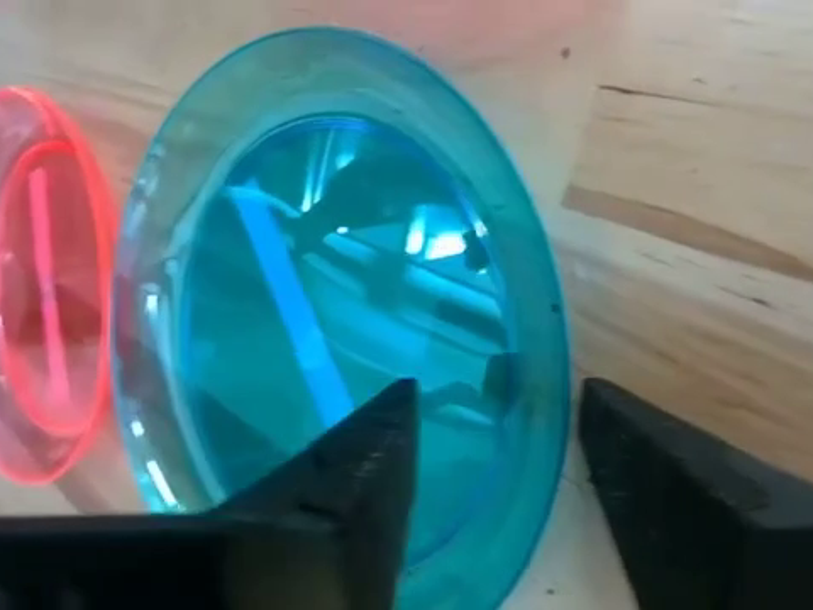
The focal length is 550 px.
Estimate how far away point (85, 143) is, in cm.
17.7
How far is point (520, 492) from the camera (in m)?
0.105
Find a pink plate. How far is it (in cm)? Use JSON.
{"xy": [24, 278], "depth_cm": 20.4}
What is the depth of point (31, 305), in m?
0.202
